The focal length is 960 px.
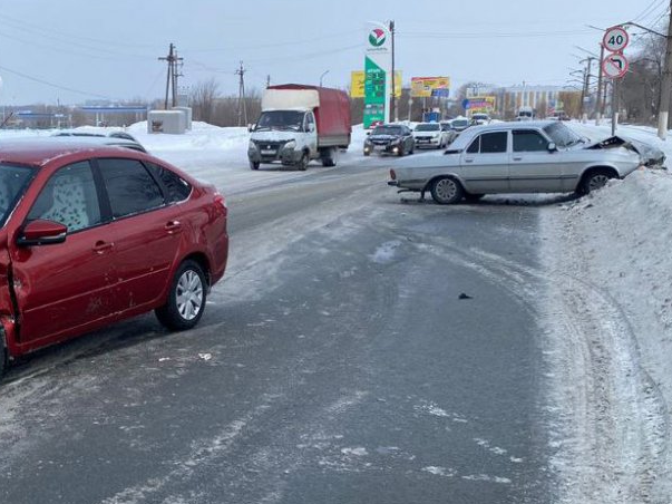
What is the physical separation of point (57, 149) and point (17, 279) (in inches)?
56.2

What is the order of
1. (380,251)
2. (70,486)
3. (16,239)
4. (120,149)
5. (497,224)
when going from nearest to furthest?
1. (70,486)
2. (16,239)
3. (120,149)
4. (380,251)
5. (497,224)

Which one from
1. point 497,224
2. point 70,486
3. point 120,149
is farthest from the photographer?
point 497,224

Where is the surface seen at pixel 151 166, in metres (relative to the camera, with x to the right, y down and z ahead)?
(-1.59, -0.74, 8.21)

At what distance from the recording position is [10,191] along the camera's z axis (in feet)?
22.0

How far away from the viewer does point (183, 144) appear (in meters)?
50.4

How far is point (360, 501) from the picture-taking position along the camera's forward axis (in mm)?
4850

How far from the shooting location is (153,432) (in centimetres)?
573

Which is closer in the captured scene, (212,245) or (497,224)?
(212,245)

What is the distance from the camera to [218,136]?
58.1 metres

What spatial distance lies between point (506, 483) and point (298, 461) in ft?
3.67

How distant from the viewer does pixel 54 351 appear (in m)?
7.60

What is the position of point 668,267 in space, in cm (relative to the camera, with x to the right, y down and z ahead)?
(347, 18, 1080)

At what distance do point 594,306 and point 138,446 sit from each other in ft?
19.8

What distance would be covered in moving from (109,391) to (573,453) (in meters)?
3.05

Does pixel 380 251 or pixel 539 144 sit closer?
pixel 380 251

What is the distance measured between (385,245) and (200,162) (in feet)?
78.4

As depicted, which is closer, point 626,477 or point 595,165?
point 626,477

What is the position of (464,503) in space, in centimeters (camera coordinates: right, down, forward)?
(64, 126, 488)

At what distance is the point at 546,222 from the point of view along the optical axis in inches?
710

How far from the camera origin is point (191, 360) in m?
7.52

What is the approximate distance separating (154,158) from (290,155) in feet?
82.4

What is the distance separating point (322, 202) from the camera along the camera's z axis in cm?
2134
